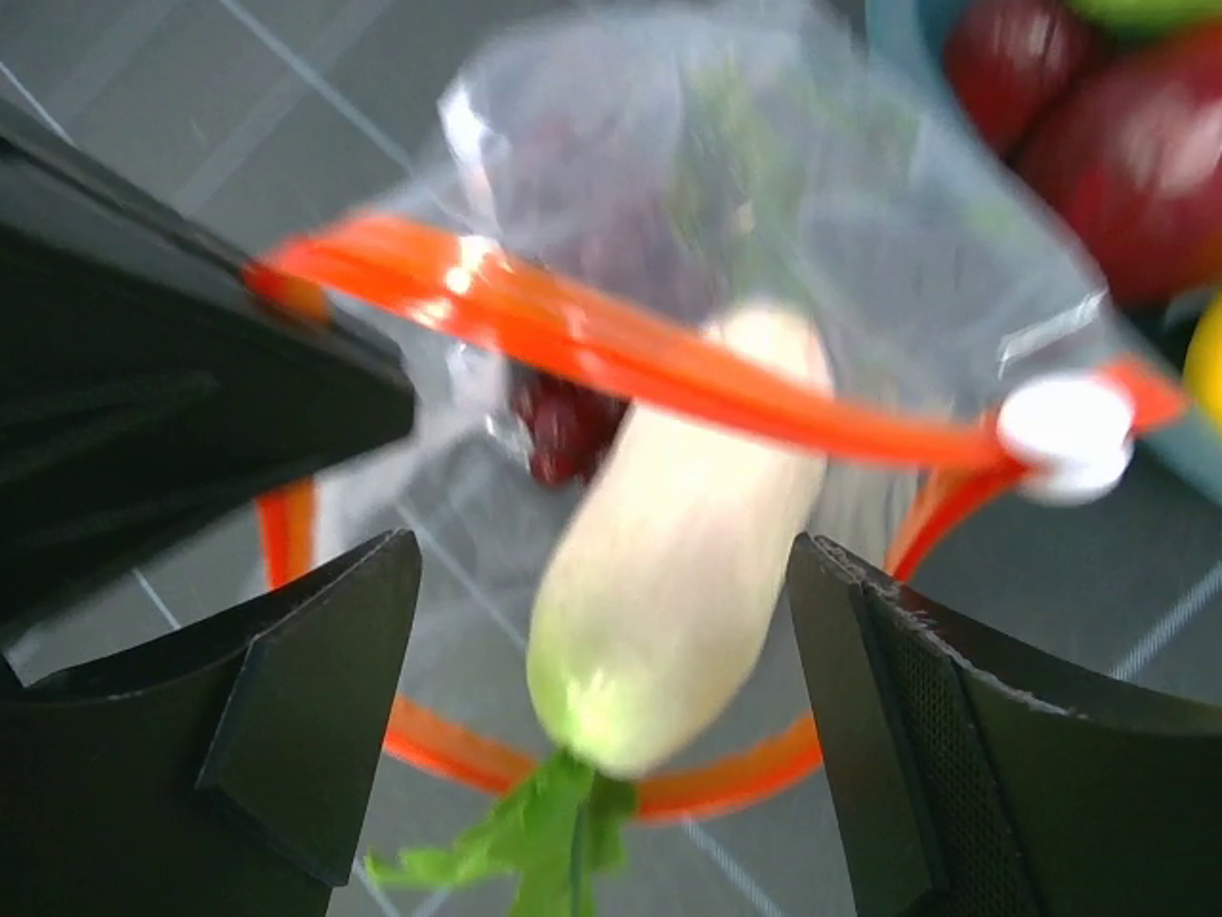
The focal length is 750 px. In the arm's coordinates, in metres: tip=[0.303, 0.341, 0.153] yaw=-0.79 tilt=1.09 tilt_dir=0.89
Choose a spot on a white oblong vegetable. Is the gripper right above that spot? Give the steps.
White oblong vegetable: at (663, 577)
Spot straight below the gripper: (620, 555)
Gap right in the picture ≈ 0.009 m
Gap up in the picture ≈ -0.005 m
Picture right, in the arm's axes = (cos(yaw), sin(yaw)) = (cos(-0.79), sin(-0.79)) = (0.704, -0.710)
Picture up, in the arm's axes = (-sin(yaw), cos(yaw)) = (0.710, 0.704)
Move = gap right × picture right + gap up × picture up = 0.009 × (0.704, -0.710) + (-0.005) × (0.710, 0.704) = (0.003, -0.010) m
Goal = tip + move = (0.303, 0.341) + (0.003, -0.010) = (0.306, 0.331) m
Distance to move = √(0.003² + (-0.010)²) = 0.010 m
Lined up (within 0.02 m)? 0.010 < 0.02, so yes
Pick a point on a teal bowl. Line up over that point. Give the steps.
Teal bowl: at (1180, 449)
Spot straight below the gripper: (620, 555)
Gap right in the picture ≈ 0.143 m
Gap up in the picture ≈ 0.032 m
Picture right, in the arm's axes = (cos(yaw), sin(yaw)) = (cos(-0.79), sin(-0.79)) = (0.704, -0.710)
Picture up, in the arm's axes = (-sin(yaw), cos(yaw)) = (0.710, 0.704)
Move = gap right × picture right + gap up × picture up = 0.143 × (0.704, -0.710) + 0.032 × (0.710, 0.704) = (0.123, -0.079) m
Goal = tip + move = (0.303, 0.341) + (0.123, -0.079) = (0.426, 0.262) m
Distance to move = √(0.123² + (-0.079)²) = 0.146 m
Lined up before moving (within 0.02 m)? 0.146 ≥ 0.02, so no
